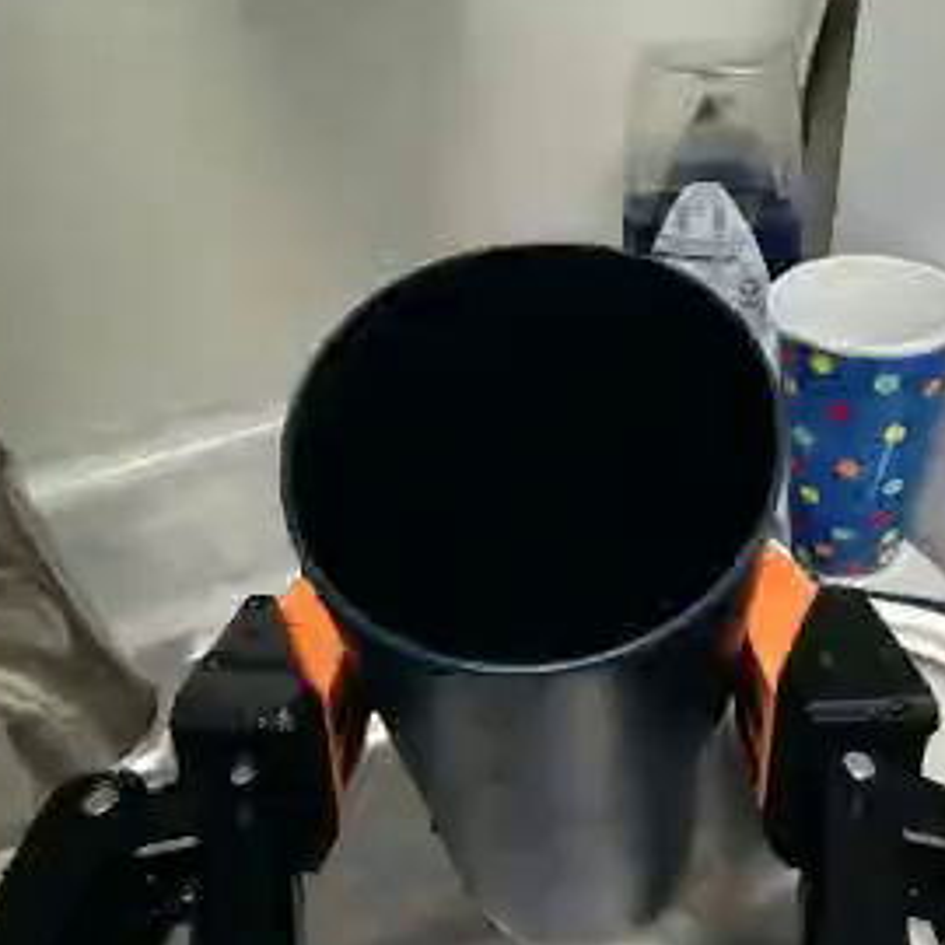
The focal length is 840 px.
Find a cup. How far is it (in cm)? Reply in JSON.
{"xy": [873, 327], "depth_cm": 36.4}
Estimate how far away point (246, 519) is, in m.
0.437
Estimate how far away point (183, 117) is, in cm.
35.4
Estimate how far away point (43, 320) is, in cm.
37.3
